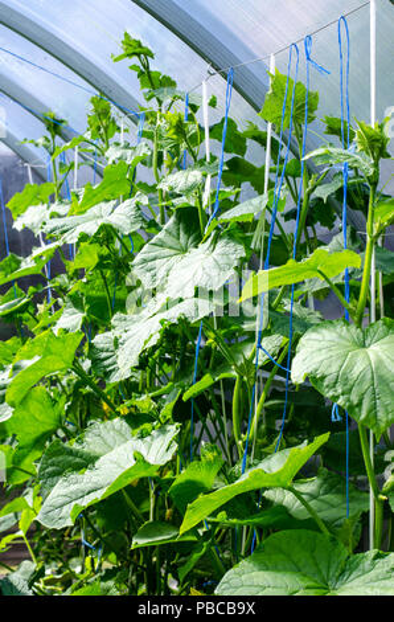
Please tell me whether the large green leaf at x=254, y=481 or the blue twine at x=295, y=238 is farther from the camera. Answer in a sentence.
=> Measured from the camera, the farther of the large green leaf at x=254, y=481 and the blue twine at x=295, y=238 is the blue twine.
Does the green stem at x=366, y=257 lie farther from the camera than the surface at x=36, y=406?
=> nope
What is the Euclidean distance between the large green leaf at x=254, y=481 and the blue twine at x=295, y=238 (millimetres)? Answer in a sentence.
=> The estimated distance from the blue twine at x=295, y=238 to the large green leaf at x=254, y=481 is 546 millimetres.
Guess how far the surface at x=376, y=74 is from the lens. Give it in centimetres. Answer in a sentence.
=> From the viewpoint of this photo, the surface at x=376, y=74 is 220.6 centimetres away.
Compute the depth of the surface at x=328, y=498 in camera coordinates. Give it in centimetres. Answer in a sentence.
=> The surface at x=328, y=498 has a depth from the camera of 173.7 centimetres.
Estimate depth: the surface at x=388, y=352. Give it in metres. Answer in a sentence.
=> Measured from the camera, the surface at x=388, y=352 is 1.481 metres away.
